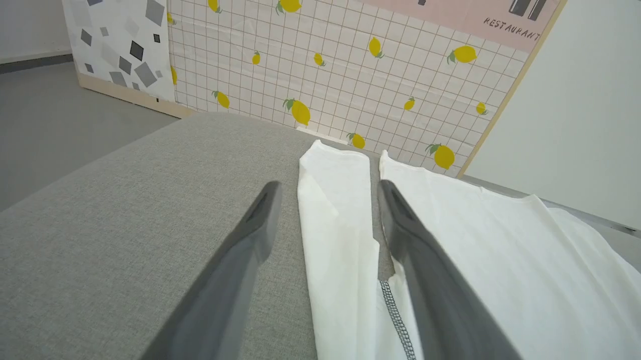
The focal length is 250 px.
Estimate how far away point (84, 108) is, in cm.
105.8
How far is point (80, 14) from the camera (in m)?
0.973
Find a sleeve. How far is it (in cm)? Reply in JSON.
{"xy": [336, 219], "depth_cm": 29.1}
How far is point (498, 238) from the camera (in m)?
0.324
